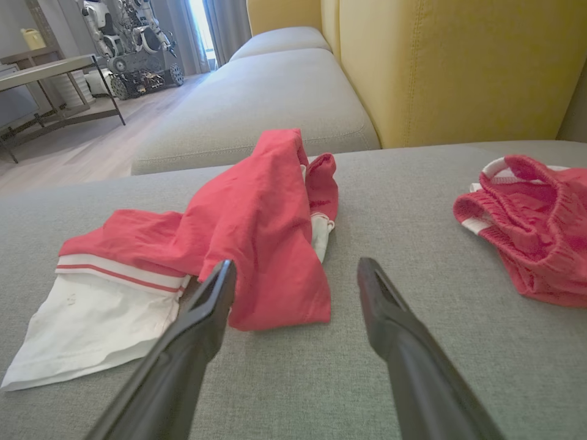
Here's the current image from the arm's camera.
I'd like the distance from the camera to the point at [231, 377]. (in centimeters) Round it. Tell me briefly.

Along the camera's viewing axis, the point at [231, 377] is 19 cm out.

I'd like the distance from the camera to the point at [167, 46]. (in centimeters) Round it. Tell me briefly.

Along the camera's viewing axis, the point at [167, 46] is 312 cm out.

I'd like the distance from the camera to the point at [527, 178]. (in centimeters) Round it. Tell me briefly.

Along the camera's viewing axis, the point at [527, 178] is 26 cm out.

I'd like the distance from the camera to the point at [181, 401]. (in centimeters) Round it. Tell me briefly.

Along the camera's viewing axis, the point at [181, 401] is 6 cm out.

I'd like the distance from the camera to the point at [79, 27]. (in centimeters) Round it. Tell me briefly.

Along the camera's viewing axis, the point at [79, 27] is 332 cm out.

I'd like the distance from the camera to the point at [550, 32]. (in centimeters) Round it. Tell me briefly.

Along the camera's viewing axis, the point at [550, 32] is 47 cm out.

